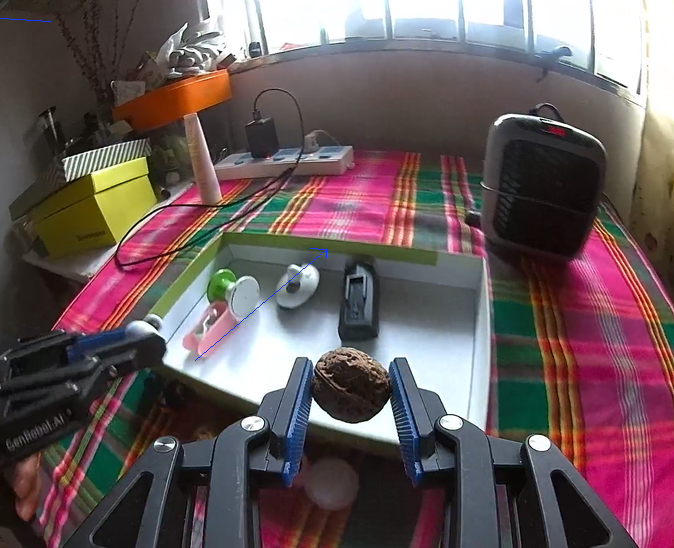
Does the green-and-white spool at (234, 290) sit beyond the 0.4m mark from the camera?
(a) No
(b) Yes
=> a
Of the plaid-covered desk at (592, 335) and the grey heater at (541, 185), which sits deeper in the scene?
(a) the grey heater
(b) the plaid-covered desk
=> a
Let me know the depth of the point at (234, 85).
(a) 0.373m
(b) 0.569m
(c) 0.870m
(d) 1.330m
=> b
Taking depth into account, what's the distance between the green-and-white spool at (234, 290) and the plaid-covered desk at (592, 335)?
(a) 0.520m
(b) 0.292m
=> b
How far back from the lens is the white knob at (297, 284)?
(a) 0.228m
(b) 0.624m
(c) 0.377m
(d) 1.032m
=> a
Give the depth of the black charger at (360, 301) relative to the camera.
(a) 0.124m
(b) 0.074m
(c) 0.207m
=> c
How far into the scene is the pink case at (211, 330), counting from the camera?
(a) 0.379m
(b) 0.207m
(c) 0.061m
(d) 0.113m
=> b
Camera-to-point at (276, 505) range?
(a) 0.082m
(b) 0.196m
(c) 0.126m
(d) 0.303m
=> c
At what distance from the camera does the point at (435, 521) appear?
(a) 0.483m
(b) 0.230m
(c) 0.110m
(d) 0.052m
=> c
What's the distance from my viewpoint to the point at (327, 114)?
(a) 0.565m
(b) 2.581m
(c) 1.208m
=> a
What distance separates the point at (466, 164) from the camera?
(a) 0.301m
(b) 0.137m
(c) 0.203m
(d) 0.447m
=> d
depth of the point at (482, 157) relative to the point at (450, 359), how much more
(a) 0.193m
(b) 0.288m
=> b
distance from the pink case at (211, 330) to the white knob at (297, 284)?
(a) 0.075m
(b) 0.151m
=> a
